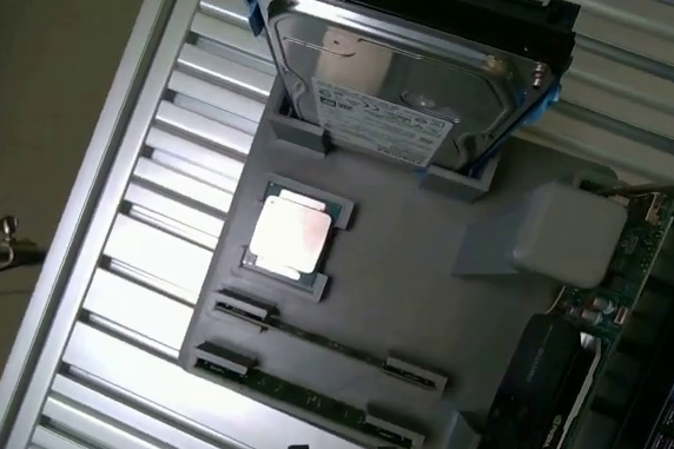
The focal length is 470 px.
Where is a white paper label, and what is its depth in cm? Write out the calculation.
Position in the image: (369, 123)
Edges: (317, 106), (440, 145)
Apparent span = sqrt((440 - 317)**2 + (145 - 106)**2) = 129 px
True span ~ 6.2 cm
Distance from the camera = focal length * true span / apparent span = 470 * 6.2 / 129 = 22.6 cm
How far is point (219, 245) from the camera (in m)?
0.300
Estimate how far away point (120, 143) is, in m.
0.317
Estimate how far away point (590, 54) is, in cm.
28.1
